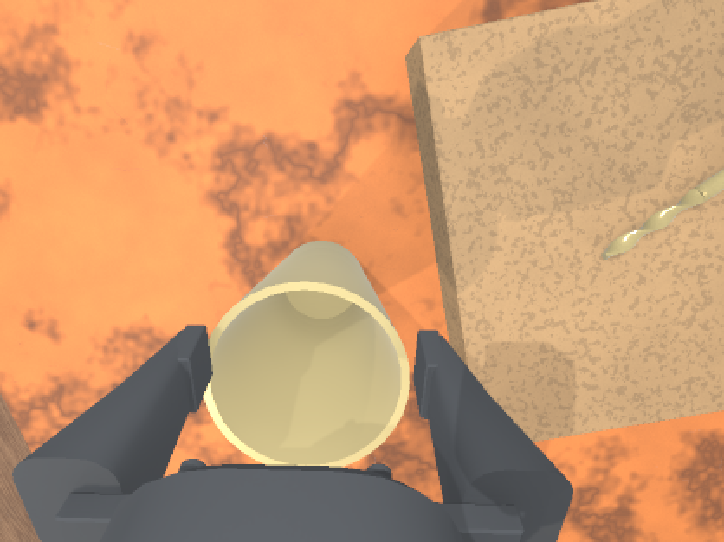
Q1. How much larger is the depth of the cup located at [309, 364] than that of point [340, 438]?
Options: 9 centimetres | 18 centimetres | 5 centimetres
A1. 5 centimetres

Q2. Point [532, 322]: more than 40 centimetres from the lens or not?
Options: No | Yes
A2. No

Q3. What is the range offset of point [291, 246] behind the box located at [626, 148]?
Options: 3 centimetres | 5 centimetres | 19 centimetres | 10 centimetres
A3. 5 centimetres

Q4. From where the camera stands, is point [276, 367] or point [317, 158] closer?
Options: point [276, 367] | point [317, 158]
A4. point [276, 367]

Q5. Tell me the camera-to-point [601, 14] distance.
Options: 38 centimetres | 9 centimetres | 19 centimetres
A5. 19 centimetres

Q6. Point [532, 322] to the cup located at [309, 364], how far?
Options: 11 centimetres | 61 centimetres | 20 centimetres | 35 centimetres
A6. 11 centimetres

